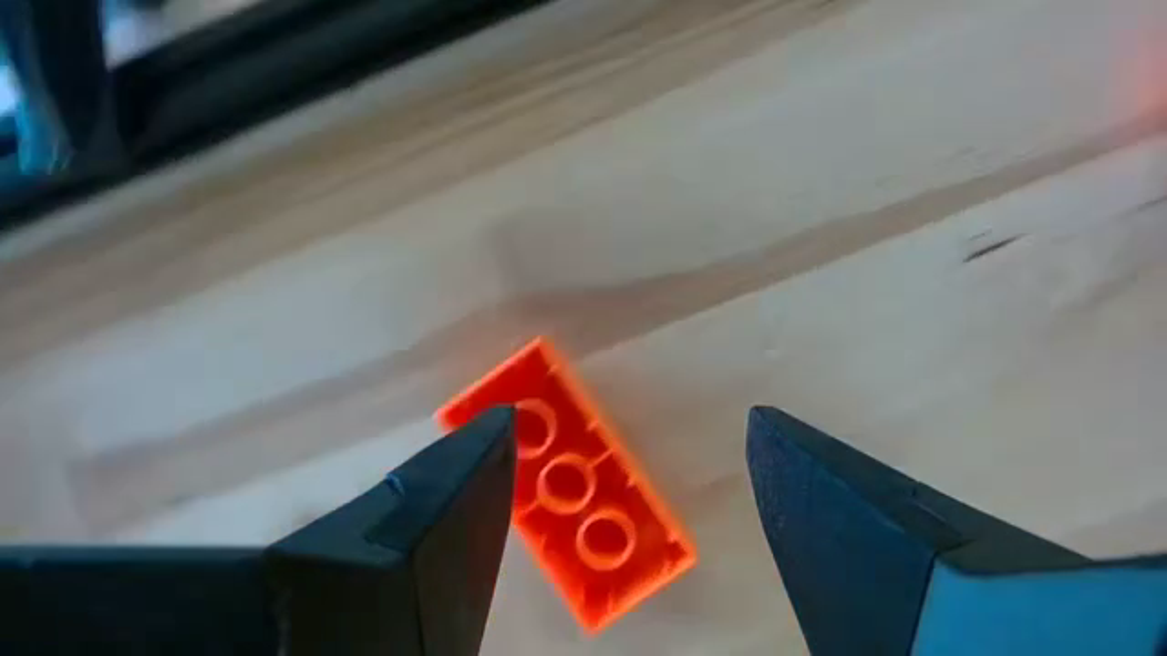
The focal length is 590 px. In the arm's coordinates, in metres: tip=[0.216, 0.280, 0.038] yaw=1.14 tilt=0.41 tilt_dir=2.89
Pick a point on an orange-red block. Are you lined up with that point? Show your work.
Orange-red block: pixel (569, 491)
Where the gripper would land: (640, 414)
Gap right in the picture ≈ -0.017 m
Gap up in the picture ≈ -0.018 m
Picture right, in the arm's axes = (cos(yaw), sin(yaw)) = (cos(1.14), sin(1.14)) = (0.418, 0.909)
Picture up, in the arm's axes = (-sin(yaw), cos(yaw)) = (-0.909, 0.418)
Move = gap right × picture right + gap up × picture up = -0.017 × (0.418, 0.909) + (-0.018) × (-0.909, 0.418) = (0.009, -0.023) m
New position = tip + move = (0.216, 0.280) + (0.009, -0.023) = (0.225, 0.257) m
Length of the move = √(0.009² + (-0.023)²) = 0.025 m
Lined up (within 0.02 m)? 0.025 ≥ 0.02, so no
